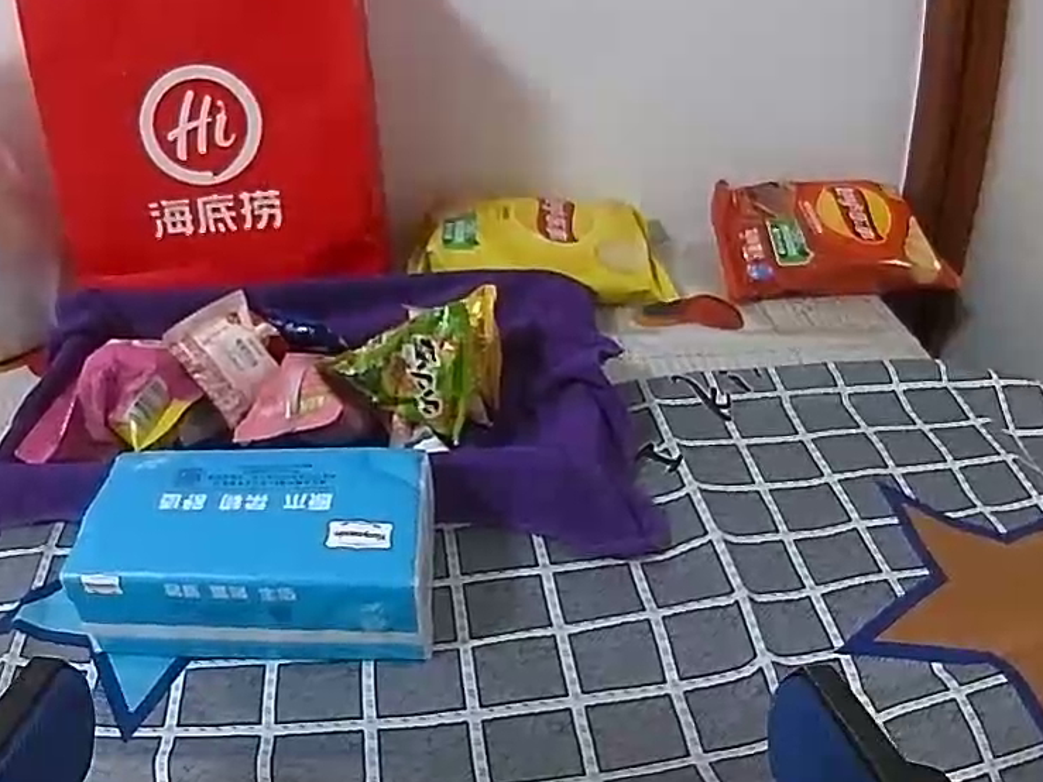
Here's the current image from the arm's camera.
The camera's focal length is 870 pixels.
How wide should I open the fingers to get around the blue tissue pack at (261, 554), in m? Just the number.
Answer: 0.092
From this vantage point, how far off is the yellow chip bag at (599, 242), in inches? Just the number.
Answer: 24.4
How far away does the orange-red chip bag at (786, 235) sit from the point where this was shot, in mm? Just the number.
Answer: 619
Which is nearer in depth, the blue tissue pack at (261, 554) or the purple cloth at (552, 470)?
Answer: blue tissue pack
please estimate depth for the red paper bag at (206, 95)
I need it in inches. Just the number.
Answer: 20.8
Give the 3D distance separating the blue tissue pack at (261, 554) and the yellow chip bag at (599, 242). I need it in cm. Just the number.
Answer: 38.1
